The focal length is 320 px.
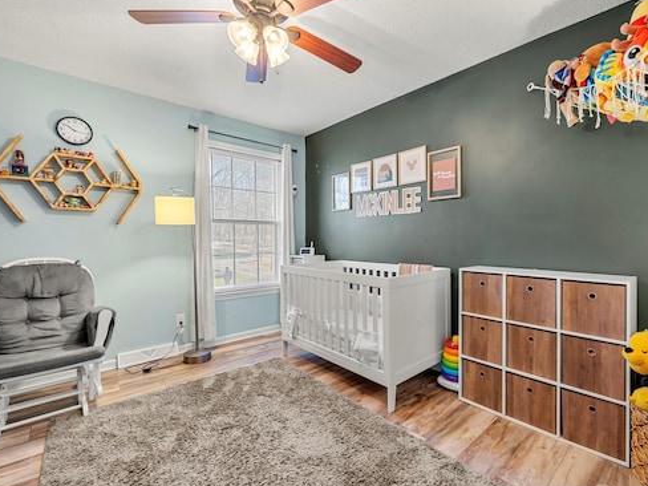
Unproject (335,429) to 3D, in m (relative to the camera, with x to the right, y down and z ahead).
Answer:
(0.08, 1.09, 1.83)

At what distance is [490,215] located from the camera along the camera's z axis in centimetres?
226

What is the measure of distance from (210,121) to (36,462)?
2.94 m

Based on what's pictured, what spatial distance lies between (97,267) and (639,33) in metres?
3.74

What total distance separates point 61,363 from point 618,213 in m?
3.40

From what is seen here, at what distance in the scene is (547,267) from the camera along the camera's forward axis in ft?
6.38

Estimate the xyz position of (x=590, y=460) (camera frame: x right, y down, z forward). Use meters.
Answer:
(1.36, 1.11, 1.43)

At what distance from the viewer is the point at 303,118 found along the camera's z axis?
3582 mm

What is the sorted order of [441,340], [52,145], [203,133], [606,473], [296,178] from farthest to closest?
1. [296,178]
2. [203,133]
3. [52,145]
4. [441,340]
5. [606,473]

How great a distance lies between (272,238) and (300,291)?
131 cm

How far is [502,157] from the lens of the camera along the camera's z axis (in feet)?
7.18

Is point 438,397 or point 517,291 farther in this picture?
point 438,397

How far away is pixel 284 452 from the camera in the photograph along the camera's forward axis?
1.67m

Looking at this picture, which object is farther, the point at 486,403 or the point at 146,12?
the point at 486,403

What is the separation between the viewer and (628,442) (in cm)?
136

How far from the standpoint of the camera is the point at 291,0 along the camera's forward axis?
4.77 feet

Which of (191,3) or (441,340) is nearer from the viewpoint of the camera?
(191,3)

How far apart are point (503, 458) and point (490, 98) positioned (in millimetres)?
2325

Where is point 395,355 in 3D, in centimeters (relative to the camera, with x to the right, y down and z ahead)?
(49, 75, 205)

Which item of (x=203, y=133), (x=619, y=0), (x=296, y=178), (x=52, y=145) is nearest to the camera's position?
(x=619, y=0)

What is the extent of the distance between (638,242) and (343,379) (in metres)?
2.15

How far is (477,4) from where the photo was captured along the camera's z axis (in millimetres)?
1731

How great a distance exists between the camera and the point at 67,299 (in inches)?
101
